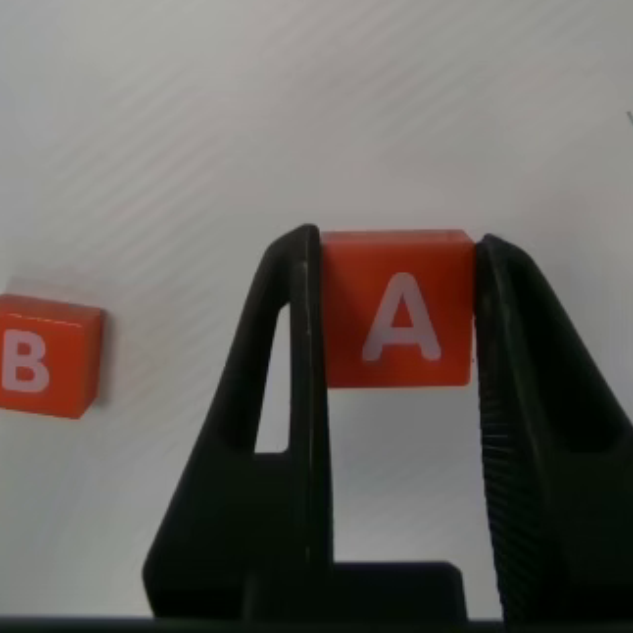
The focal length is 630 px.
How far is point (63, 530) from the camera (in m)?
0.199
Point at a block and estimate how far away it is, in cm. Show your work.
Position in the image: (40, 336)
Edge pixels: (28, 410), (44, 300)
Size in pixels = √((44 − 28)² + (410 − 300)²) = 111 px
Real size ≈ 3.1 cm
Distance = focal length × real size / size in pixels = 630 × 3.1 / 111 = 17.6 cm
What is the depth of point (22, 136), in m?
0.174
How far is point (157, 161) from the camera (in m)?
0.177
